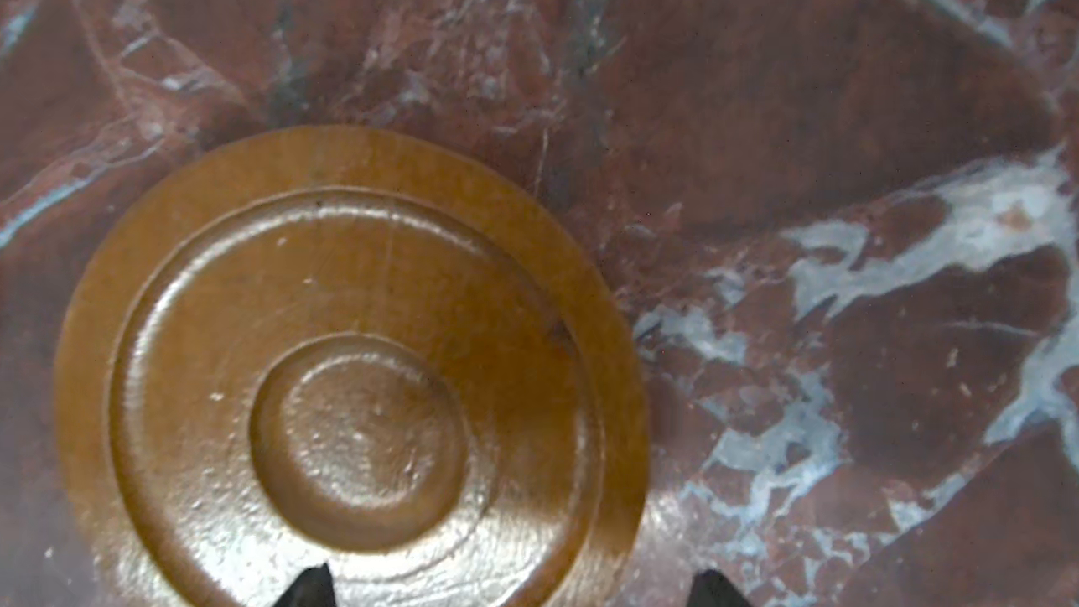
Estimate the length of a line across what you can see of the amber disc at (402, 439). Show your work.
Real span ≈ 10.8 cm
Edge pixels: (68, 316), (637, 525)
Span in the image = √((637 - 68)² + (525 - 316)²) = 606 px
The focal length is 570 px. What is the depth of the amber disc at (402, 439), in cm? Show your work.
Distance from the camera = focal length × real span / span in the image = 570 × 10.8 / 606 = 10.2 cm
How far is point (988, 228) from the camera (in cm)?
10.4
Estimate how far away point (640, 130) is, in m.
0.101
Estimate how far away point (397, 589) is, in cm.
11.2
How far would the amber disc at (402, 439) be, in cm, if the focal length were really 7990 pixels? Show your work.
Distance from the camera = focal length × real span / span in the image = 7990 × 10.8 / 606 = 142.4 cm
